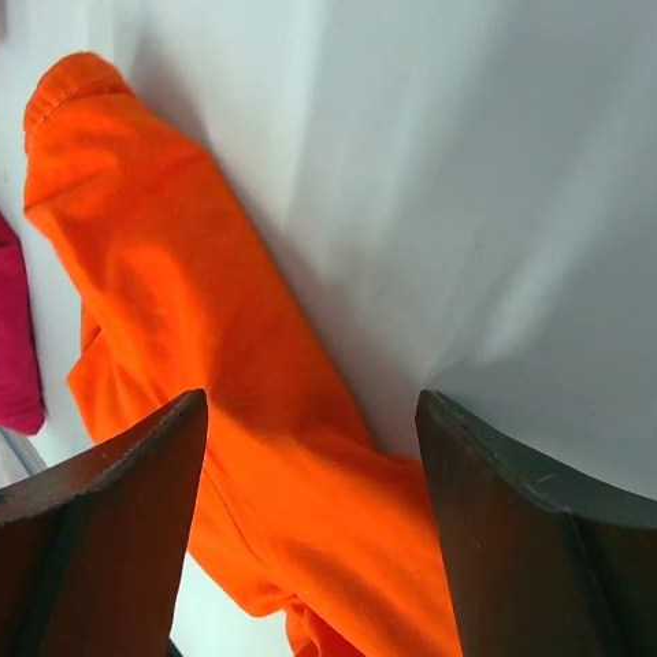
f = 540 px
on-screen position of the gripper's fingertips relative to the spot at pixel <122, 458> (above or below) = Above.
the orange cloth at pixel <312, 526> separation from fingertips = 4.4 centimeters.
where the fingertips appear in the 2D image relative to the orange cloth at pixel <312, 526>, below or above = Above.
